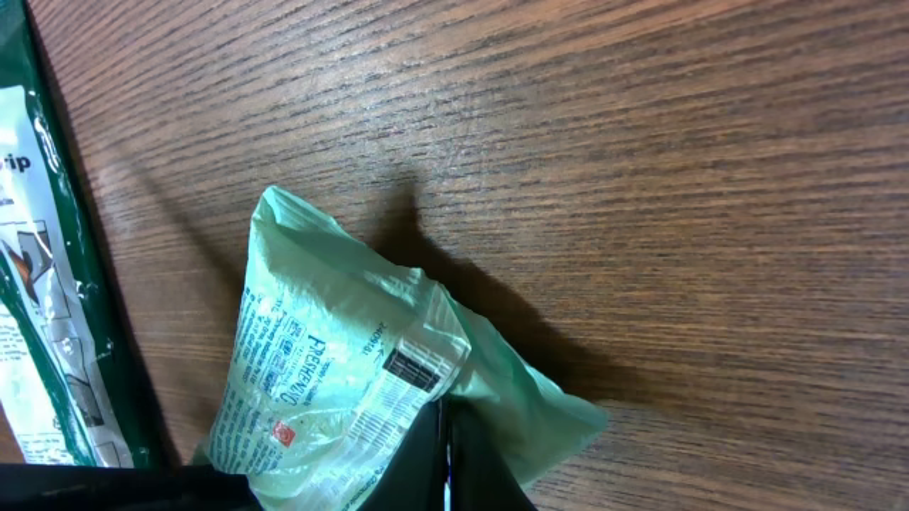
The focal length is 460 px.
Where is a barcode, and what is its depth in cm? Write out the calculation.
Position in the image: (402, 366)
Edges: (389, 358), (434, 385)
Apparent size = √((434 - 389)² + (385 - 358)²) = 52 px
Physical size ≈ 1.0 cm
Depth = focal length × physical size / apparent size = 460 × 1.0 / 52 = 8.8 cm
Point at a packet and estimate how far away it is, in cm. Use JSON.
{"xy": [361, 342], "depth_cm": 8.9}
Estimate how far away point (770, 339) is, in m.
0.078
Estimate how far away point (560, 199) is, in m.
0.089
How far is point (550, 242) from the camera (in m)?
0.093
